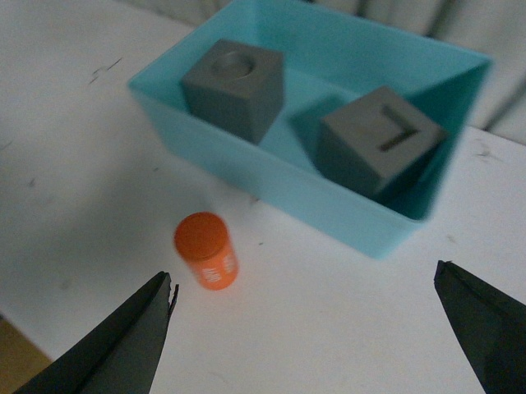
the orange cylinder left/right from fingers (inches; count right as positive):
-2.3
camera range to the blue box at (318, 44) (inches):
17.5
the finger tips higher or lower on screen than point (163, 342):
higher
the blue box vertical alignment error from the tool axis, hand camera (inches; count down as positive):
-1.3
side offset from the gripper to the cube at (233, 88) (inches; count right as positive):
-1.7
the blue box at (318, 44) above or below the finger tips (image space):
above
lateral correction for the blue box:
right
